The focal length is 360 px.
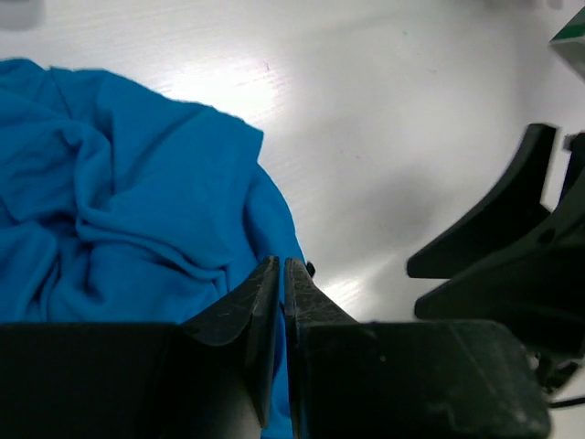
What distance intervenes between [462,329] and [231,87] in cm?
25.5

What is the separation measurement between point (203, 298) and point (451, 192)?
24.6 centimetres

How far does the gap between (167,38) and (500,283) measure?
254 millimetres

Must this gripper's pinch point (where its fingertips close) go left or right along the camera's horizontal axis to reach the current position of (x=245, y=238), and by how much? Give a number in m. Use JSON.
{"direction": "left", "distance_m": 0.026}

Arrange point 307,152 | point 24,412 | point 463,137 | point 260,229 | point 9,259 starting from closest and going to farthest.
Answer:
point 24,412
point 9,259
point 260,229
point 307,152
point 463,137

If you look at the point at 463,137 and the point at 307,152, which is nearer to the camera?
the point at 307,152

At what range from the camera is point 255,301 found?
95 mm

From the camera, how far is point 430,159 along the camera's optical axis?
1.066 ft

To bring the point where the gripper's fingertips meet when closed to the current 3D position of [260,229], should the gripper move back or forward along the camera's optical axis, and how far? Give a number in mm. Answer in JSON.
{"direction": "forward", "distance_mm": 74}

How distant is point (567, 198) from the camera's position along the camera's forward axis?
0.542ft

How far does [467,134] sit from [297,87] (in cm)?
18.1

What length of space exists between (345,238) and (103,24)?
0.22 metres

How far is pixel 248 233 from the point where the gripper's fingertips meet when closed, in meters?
0.08

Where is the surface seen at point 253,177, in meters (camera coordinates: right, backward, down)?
(-0.027, -0.231, -0.030)

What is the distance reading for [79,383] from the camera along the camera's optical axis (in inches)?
1.21

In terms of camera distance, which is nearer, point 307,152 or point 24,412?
point 24,412

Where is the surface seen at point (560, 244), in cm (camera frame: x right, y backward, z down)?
(12.1, -16.1, 0.9)

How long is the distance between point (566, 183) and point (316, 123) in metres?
0.17

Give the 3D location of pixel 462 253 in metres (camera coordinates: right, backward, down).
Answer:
(0.112, -0.239, 0.020)

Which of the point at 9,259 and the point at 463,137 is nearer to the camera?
the point at 9,259

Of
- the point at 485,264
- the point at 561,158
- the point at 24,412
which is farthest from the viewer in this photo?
the point at 561,158

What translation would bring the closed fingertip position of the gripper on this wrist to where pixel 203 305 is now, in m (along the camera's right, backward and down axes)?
(-0.047, -0.056, 0.030)

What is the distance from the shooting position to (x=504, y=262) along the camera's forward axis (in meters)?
0.18

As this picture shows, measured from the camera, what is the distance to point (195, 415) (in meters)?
0.05

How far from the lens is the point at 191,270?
0.20m

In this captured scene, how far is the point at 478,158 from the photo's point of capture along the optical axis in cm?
35.0

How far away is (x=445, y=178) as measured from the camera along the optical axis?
33.1cm
